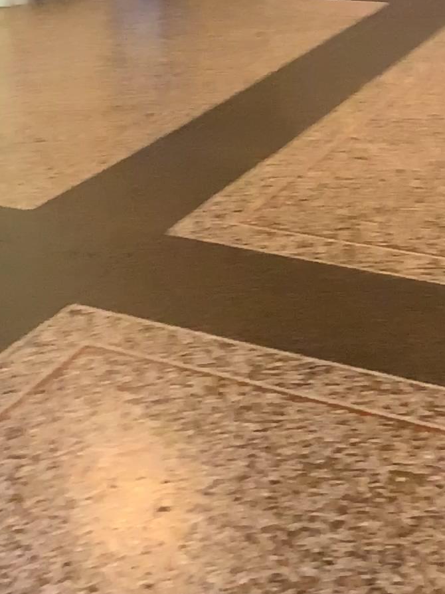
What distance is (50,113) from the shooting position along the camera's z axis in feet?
15.7

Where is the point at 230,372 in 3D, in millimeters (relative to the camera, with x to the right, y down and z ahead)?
(19, 193, 2752)

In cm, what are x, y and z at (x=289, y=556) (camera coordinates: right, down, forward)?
(13, 51, 214)

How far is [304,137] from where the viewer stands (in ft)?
14.2

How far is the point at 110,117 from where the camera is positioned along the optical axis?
4.69 m

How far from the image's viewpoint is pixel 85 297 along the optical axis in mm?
3150

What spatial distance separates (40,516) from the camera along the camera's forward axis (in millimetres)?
2278

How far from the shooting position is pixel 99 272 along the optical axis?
3.29 m

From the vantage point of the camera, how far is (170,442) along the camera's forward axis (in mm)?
2497

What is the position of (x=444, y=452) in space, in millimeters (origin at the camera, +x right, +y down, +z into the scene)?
(501, 349, 2413)

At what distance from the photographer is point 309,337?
2890 mm

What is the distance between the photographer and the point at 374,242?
3399 mm
